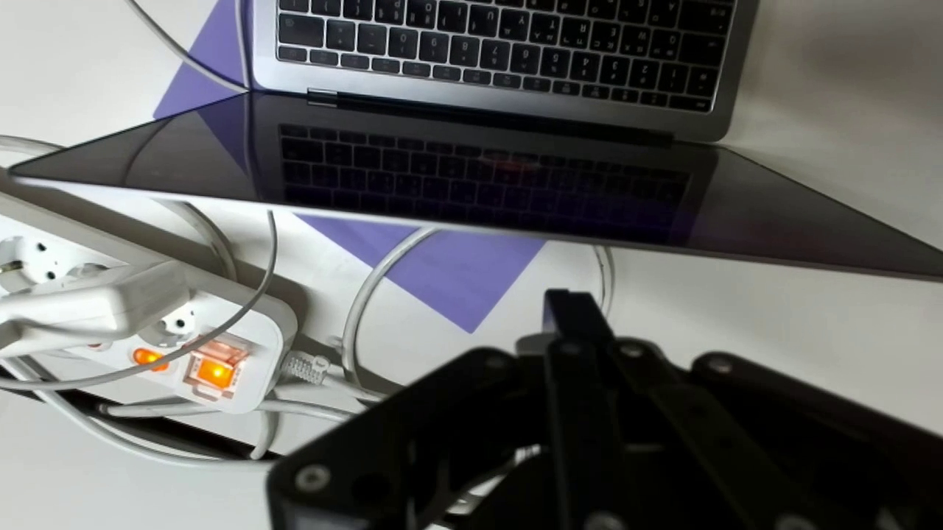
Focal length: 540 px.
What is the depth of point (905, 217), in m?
0.39
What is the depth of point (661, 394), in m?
0.10
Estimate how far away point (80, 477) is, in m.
0.42
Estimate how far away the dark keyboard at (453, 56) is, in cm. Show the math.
Actual span: about 27.6 cm
Endpoints: (278, 56), (723, 56)
Apparent span = 723 - 278 = 445 px
Distance = focal length * actual span / apparent span = 540 * 27.6 / 445 = 33.5 cm
